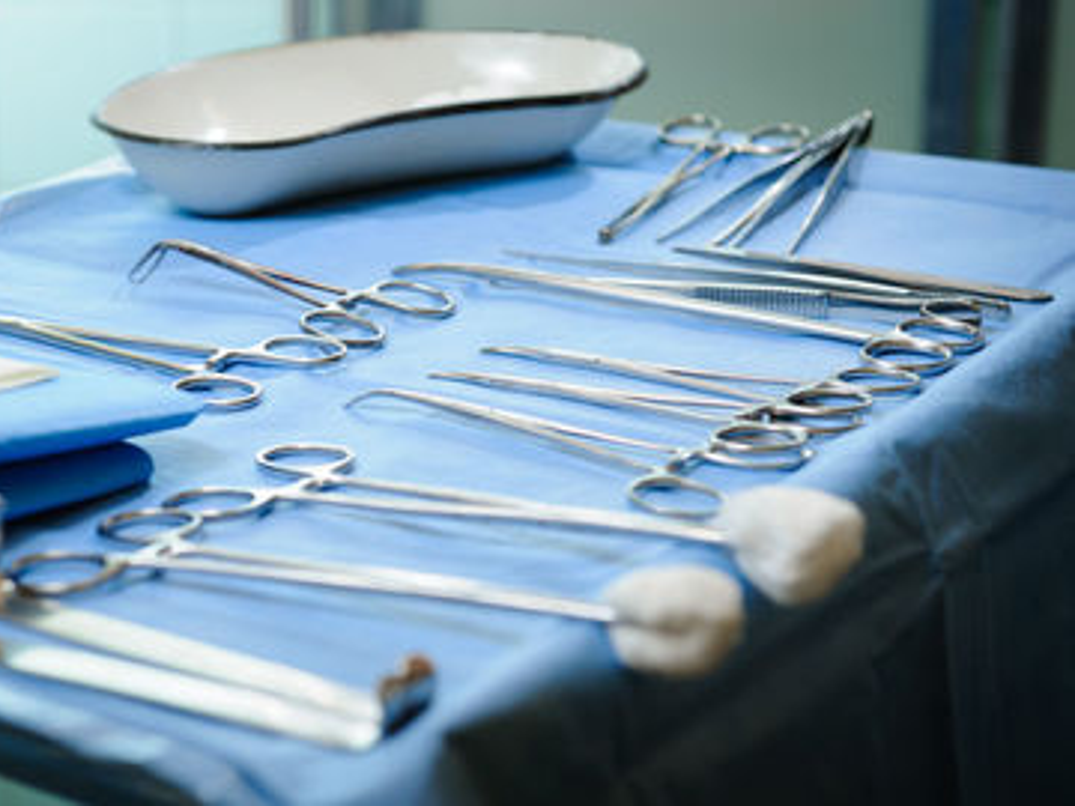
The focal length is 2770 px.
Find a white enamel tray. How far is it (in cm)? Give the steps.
Location: (359, 114)
Opposite edges: (108, 132), (640, 79)
Size in the image = √((640 − 108)² + (132 − 79)²) = 535 px
Real size ≈ 25.0 cm
Distance = focal length × real size ÷ size in the image = 2770 × 25.0 ÷ 535 = 129.4 cm
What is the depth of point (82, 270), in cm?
114.7
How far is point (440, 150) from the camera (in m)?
1.274
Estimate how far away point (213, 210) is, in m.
1.222
